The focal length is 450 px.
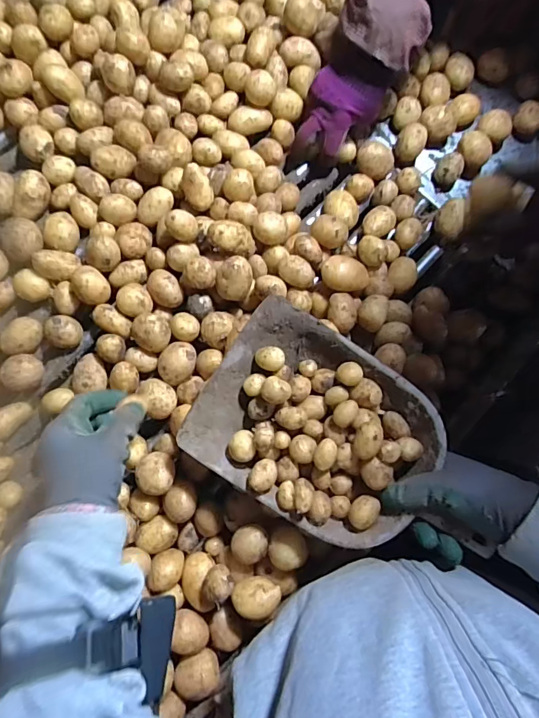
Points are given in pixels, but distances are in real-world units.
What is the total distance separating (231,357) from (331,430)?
12.9cm

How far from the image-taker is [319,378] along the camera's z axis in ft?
1.563

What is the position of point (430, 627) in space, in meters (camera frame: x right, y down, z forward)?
(0.107, 0.179, 0.302)

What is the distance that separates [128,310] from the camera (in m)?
0.544

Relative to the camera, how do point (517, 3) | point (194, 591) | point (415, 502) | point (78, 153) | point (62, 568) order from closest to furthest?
point (62, 568)
point (415, 502)
point (194, 591)
point (78, 153)
point (517, 3)

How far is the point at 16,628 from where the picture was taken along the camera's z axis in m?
0.315

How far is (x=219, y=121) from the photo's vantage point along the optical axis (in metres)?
0.612

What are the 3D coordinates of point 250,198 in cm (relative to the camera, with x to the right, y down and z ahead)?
(-2.4, -20.4, 57.3)

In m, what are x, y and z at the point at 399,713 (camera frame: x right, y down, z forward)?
(0.069, 0.187, 0.239)

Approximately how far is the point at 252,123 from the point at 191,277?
0.245 meters

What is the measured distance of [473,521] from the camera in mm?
417

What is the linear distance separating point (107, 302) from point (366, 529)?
400 mm

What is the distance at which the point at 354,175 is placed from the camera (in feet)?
2.045

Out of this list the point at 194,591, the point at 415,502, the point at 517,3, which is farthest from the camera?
the point at 517,3

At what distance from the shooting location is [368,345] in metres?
0.570

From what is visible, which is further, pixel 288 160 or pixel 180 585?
pixel 288 160

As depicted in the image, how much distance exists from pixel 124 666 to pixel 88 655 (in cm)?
3.4

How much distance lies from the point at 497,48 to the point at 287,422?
26.20 inches

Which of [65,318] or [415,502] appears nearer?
[415,502]

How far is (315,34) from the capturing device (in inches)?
25.36

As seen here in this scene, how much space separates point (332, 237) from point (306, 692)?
46.9cm

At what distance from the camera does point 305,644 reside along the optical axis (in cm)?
35.1

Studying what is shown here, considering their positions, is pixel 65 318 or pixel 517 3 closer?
pixel 65 318
